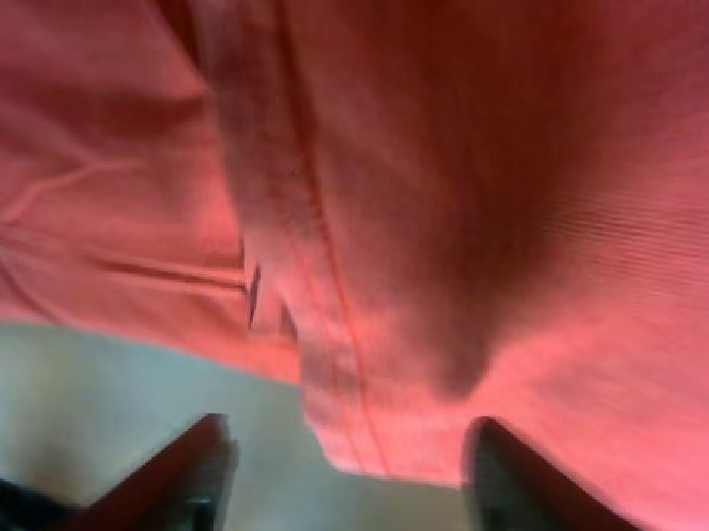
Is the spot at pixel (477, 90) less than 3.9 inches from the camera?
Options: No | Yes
Yes

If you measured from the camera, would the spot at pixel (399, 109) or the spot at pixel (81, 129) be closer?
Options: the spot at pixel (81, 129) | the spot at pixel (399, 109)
the spot at pixel (399, 109)

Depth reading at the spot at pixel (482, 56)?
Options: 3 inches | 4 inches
3 inches

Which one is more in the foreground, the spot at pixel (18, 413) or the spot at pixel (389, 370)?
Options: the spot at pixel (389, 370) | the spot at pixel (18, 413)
the spot at pixel (389, 370)

